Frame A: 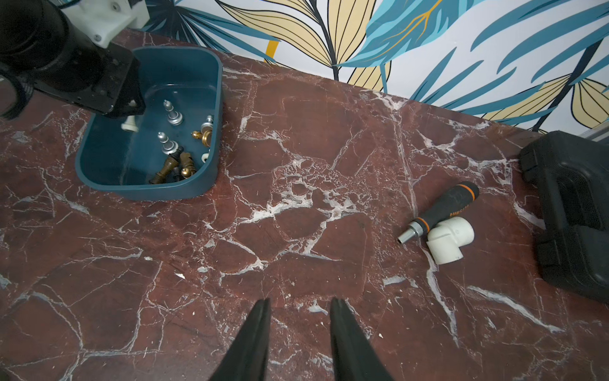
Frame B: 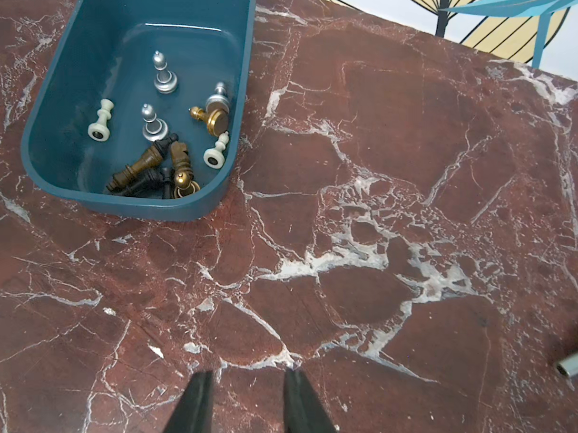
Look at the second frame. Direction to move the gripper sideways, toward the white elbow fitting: left.
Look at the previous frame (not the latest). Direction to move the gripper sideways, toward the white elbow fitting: right.
